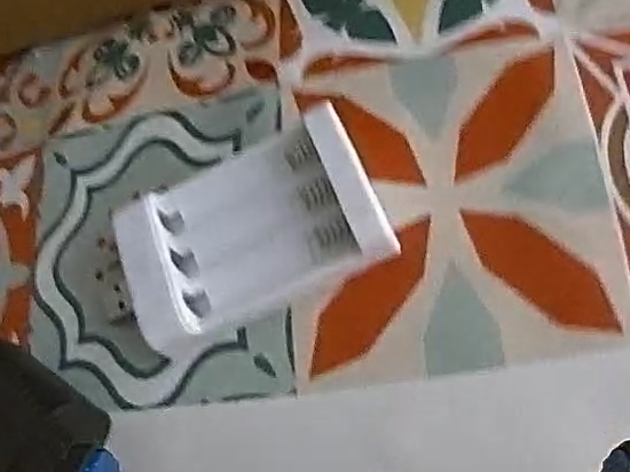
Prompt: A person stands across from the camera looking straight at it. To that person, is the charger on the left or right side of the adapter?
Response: Left.

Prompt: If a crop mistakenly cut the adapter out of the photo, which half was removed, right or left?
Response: Left.

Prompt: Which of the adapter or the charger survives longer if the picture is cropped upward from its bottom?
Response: The charger.

